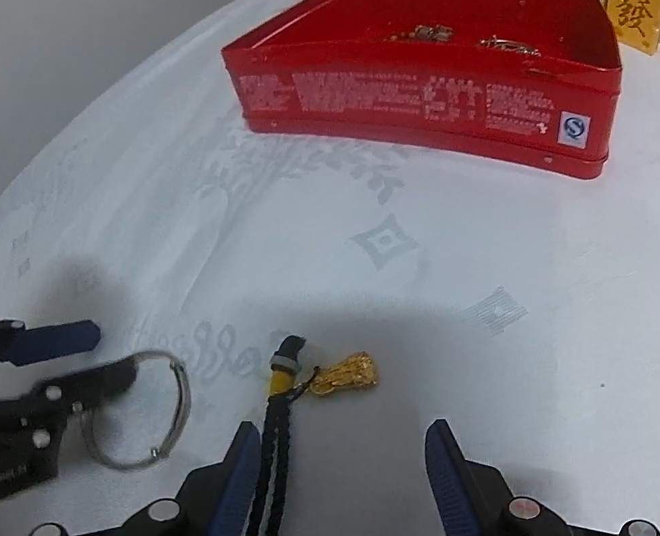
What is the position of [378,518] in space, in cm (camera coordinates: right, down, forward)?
(1.5, 8.1, 11.7)

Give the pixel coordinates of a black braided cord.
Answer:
(269, 505)

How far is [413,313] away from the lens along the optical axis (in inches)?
6.54

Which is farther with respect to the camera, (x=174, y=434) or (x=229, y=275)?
(x=229, y=275)

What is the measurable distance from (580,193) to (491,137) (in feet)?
0.189

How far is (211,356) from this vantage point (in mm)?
175

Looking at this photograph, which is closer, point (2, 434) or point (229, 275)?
point (2, 434)

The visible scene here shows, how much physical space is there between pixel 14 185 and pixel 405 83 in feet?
1.640

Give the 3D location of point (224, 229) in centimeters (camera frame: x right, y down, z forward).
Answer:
(-5.9, -2.3, 22.9)

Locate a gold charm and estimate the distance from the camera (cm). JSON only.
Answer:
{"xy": [346, 378], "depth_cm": 15.1}

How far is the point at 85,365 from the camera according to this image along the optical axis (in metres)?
0.191

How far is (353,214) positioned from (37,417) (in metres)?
0.173

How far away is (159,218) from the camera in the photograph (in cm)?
25.5

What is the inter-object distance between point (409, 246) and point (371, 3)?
33.7 cm

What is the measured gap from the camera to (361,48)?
0.206 meters

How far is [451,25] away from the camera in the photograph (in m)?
0.363

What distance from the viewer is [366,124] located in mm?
246

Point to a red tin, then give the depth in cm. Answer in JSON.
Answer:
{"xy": [424, 93], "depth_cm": 21.1}

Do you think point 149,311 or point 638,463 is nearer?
point 638,463

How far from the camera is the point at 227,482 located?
85mm
